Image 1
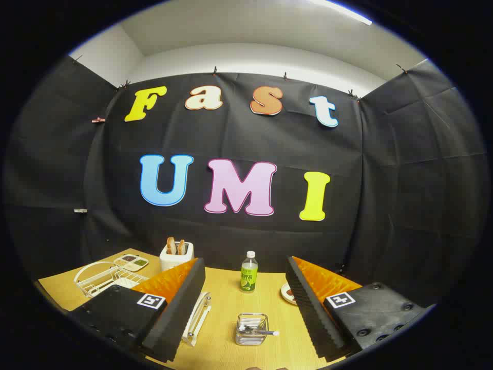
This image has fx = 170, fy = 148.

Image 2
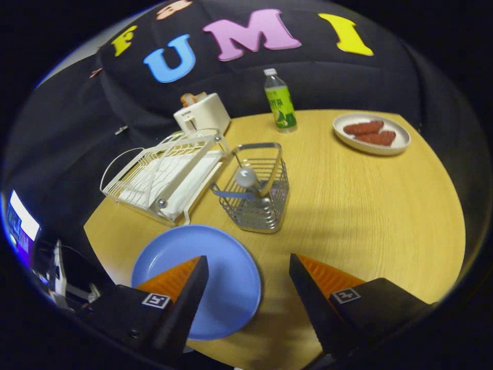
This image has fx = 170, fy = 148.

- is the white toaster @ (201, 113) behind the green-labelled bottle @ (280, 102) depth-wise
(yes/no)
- Yes.
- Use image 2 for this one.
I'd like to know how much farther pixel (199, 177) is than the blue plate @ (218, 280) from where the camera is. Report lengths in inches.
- Around 7.1 inches, I think.
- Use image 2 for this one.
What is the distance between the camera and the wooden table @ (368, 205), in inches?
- I'd say 7.9 inches.
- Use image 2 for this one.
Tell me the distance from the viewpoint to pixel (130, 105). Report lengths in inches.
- Looks like 32.2 inches.
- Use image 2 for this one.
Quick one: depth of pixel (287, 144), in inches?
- Depth: 15.8 inches.
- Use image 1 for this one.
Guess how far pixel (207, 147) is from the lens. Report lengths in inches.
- I'd say 34.1 inches.
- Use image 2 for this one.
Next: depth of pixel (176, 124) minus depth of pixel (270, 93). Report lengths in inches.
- Approximately 21.0 inches.
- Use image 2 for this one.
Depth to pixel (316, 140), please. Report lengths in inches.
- 14.7 inches from the camera.
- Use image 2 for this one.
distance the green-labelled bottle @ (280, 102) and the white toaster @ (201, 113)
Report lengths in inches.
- It comes to 9.2 inches.
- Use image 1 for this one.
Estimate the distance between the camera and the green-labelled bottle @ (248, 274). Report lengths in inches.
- Looks like 20.2 inches.
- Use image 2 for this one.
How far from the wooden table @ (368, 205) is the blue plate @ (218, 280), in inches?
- Roughly 9.6 inches in a straight line.
